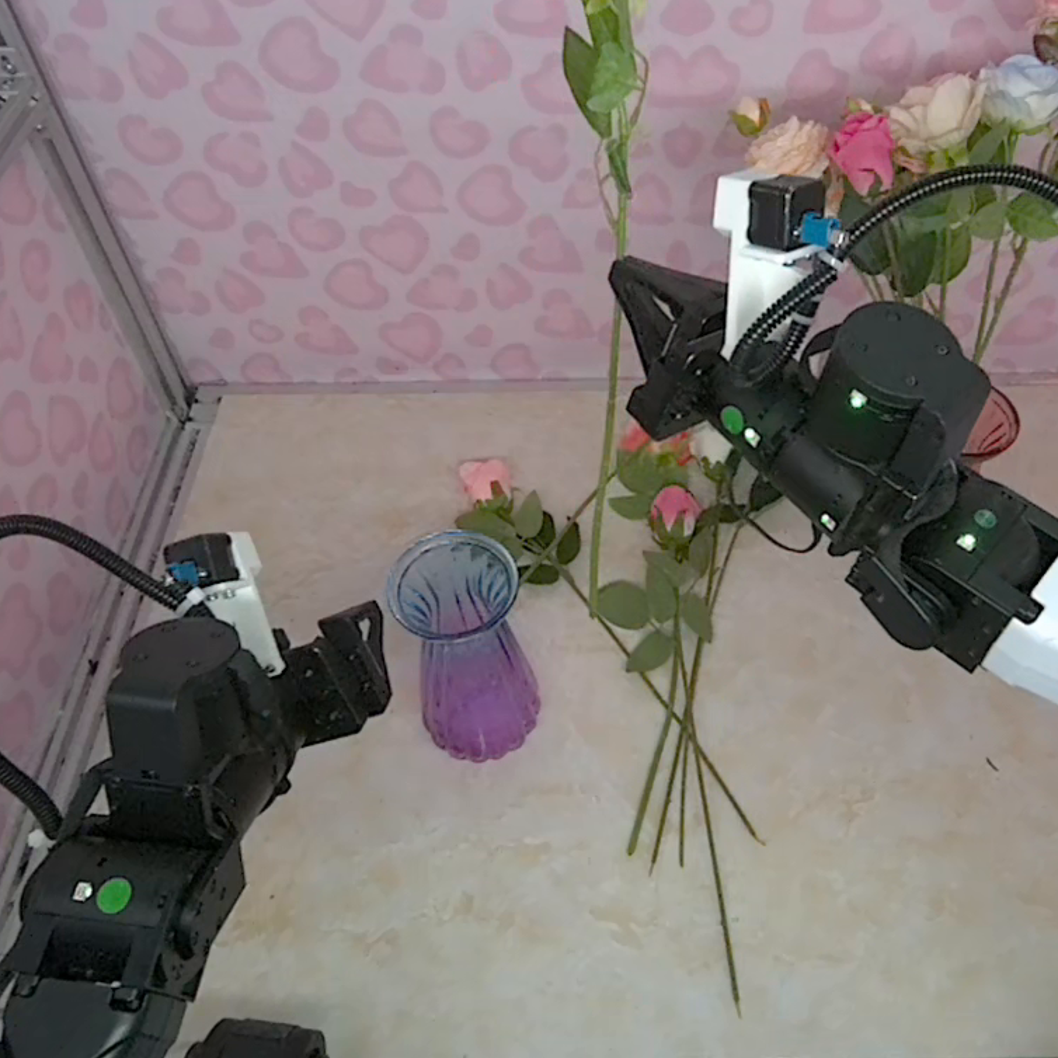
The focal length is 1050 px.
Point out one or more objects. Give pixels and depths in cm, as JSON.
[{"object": "purple blue glass vase", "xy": [453, 590], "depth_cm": 85.0}, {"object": "cream white rose stem", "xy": [933, 117], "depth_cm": 79.9}]
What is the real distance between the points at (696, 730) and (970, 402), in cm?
56.1
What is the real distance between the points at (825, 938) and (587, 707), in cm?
28.1
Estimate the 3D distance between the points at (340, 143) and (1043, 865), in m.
0.917
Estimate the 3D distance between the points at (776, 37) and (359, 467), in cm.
62.1
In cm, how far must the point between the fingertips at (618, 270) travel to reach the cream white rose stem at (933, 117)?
34.0
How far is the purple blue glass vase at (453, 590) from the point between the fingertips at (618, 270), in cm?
34.6
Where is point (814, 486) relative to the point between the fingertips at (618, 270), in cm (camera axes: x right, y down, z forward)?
9.9, 12.5, -8.8
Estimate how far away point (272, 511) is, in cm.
113.8
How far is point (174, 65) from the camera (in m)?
0.969
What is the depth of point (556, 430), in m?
1.202
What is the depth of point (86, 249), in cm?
107.6
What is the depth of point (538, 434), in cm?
119.6
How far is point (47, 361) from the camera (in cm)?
101.8
